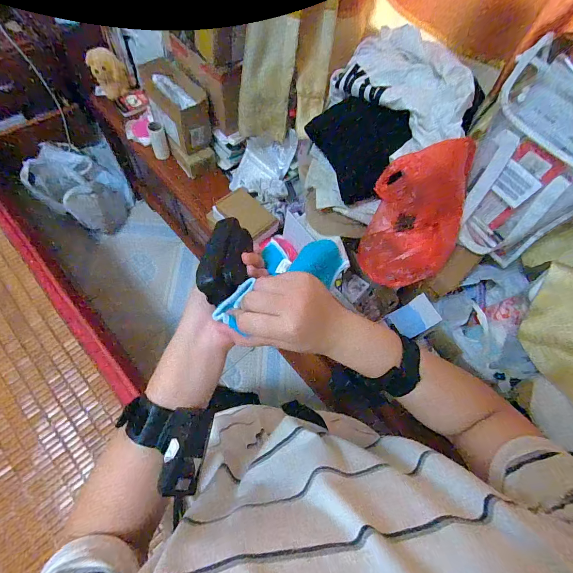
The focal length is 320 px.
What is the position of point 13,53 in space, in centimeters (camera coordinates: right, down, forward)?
(-112.4, -96.1, 133.7)

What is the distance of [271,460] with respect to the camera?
0.339 meters

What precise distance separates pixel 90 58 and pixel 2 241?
60.7 cm

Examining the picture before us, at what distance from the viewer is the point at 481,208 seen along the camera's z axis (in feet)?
2.165

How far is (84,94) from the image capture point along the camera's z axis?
148.3cm

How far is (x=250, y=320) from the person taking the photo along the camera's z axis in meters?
0.279

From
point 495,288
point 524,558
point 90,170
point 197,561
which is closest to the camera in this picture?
point 524,558

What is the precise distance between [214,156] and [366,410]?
85.1 cm

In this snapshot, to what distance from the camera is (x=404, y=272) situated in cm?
66.9

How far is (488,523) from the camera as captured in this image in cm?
19.8

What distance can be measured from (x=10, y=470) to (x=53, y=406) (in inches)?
5.60

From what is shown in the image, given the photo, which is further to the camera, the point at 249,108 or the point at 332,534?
the point at 249,108

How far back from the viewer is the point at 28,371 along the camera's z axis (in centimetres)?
78.5

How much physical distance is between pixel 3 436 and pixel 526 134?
4.009ft

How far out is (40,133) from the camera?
1.487 metres

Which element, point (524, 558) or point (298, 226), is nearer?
point (524, 558)

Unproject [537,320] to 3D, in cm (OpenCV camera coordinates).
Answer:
(48.7, 6.7, 62.9)

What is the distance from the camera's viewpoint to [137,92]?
3.466 ft

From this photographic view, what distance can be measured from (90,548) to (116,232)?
1497mm

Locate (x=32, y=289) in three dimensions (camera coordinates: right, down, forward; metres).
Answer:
(-0.677, 0.008, 0.866)

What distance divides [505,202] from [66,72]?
1780 mm

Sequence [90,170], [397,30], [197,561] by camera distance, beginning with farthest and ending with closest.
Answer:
[90,170] → [397,30] → [197,561]

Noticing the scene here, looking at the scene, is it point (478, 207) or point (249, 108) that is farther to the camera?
point (249, 108)
